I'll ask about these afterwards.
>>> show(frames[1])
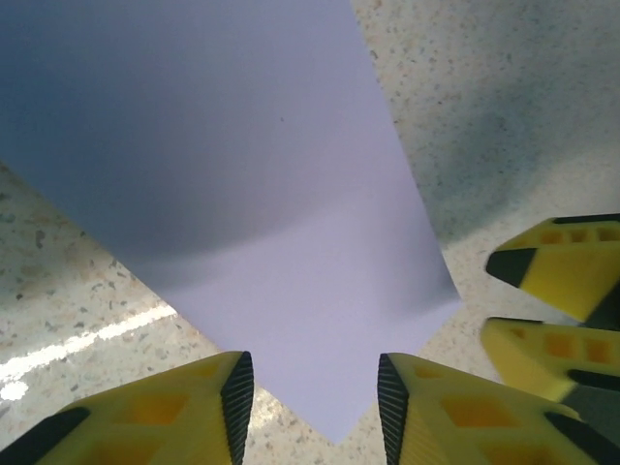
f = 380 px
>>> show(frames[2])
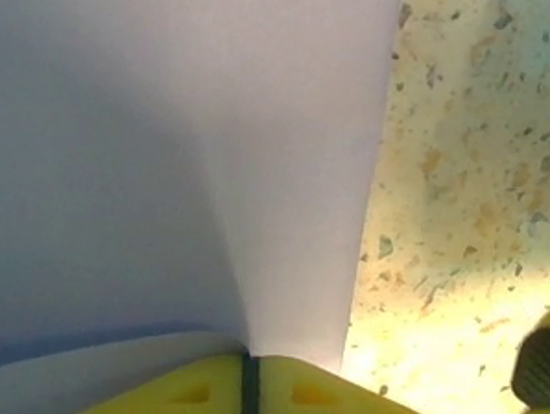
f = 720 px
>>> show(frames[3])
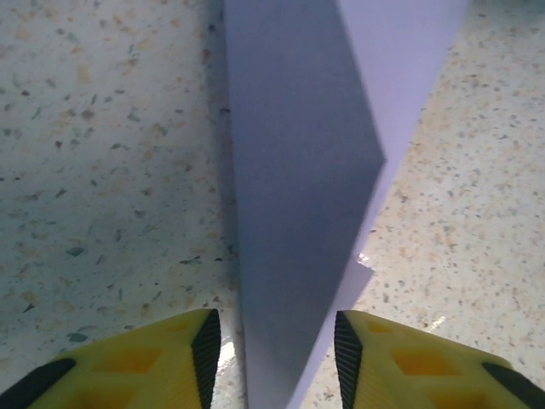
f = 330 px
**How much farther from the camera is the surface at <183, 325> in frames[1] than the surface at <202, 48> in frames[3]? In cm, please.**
2.9 cm

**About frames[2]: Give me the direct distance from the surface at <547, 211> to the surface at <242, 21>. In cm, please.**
~6.8 cm

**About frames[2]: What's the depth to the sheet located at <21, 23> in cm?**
~6.8 cm

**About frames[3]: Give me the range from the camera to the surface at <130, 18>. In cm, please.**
~9.9 cm

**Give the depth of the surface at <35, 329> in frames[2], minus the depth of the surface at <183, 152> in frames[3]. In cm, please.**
-2.6 cm

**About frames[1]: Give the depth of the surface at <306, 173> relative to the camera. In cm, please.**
~15.1 cm

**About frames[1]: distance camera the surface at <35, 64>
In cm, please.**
~9.3 cm

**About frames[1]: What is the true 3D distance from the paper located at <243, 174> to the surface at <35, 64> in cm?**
~6.5 cm

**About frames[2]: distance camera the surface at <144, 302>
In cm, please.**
~8.8 cm

